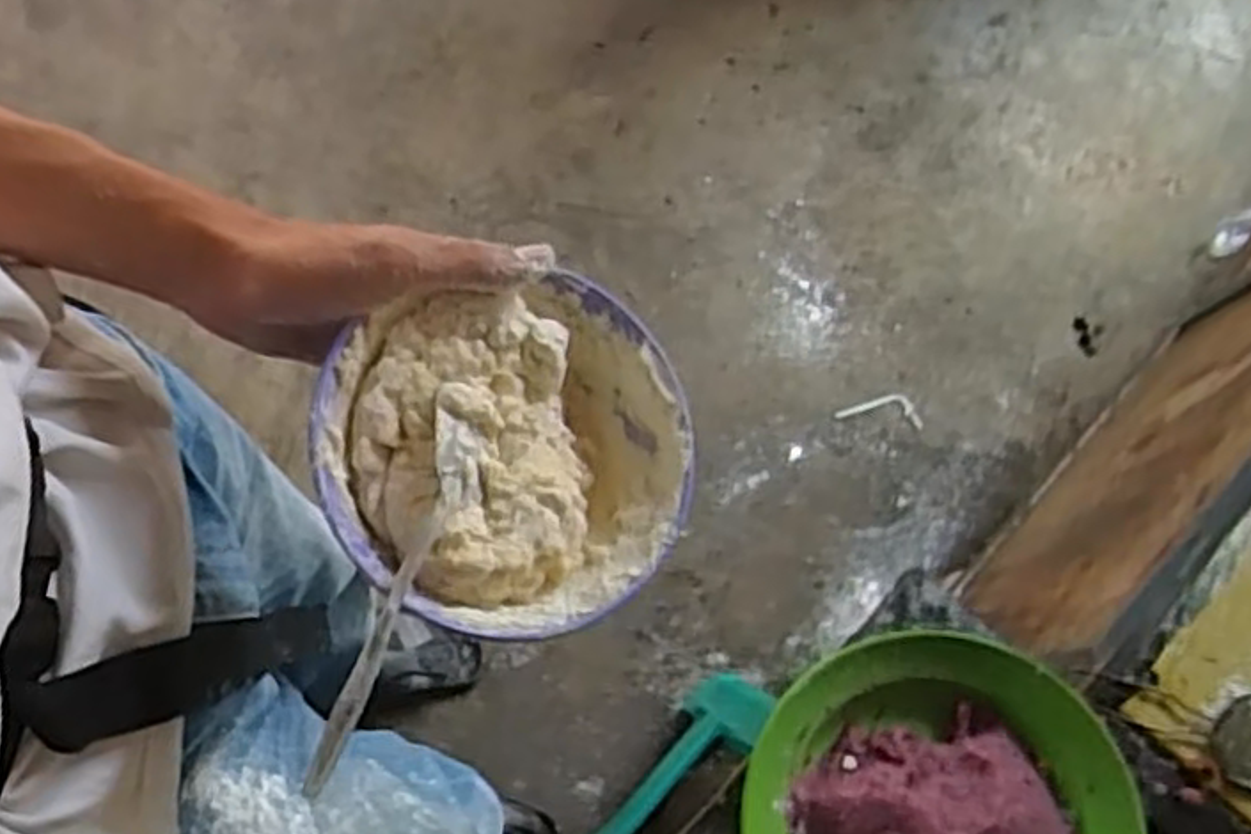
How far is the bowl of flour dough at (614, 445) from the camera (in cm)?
44.8
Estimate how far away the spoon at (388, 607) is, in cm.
40.3
